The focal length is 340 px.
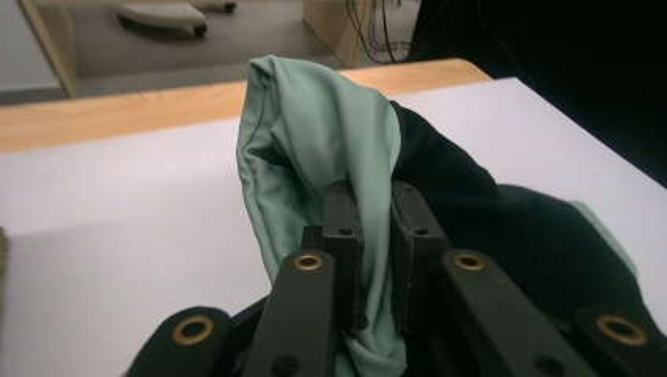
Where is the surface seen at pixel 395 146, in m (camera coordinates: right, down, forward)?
(0.020, -0.014, 0.113)

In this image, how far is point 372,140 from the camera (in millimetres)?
96

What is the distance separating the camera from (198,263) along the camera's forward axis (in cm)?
23.9

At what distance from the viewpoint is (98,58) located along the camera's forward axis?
140.2 cm

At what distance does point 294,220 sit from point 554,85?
94.1 centimetres

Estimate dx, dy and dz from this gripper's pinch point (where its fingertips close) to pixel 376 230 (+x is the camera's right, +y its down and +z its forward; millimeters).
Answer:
(1, 3, -25)

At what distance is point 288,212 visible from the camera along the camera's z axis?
4.55 inches

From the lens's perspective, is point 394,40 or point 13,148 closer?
point 13,148

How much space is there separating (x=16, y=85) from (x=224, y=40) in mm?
847

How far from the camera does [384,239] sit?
8.9 centimetres

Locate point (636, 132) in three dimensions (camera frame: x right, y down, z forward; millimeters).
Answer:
(613, -114, 687)

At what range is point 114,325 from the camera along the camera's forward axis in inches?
8.00

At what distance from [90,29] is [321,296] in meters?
1.989

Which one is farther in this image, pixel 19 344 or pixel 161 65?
pixel 161 65

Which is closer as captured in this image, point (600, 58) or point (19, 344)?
point (19, 344)

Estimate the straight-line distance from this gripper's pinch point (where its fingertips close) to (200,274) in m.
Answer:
0.165

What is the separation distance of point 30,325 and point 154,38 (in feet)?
5.602

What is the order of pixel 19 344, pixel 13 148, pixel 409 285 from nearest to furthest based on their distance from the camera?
pixel 409 285, pixel 19 344, pixel 13 148

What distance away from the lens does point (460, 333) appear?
6.5 cm

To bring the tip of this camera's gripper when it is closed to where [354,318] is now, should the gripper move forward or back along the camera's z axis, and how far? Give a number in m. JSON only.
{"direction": "back", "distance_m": 0.031}

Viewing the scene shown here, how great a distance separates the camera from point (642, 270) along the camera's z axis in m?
0.296

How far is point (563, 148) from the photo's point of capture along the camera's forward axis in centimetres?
40.7

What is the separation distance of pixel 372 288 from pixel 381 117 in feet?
0.164

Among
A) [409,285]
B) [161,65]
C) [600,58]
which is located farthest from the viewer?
[161,65]

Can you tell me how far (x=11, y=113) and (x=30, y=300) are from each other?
22.9 cm

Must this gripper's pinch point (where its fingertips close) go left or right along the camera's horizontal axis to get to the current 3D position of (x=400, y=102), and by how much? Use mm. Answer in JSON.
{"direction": "right", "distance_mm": 71}

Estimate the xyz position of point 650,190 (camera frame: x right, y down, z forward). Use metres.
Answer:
(0.353, 0.003, 0.379)
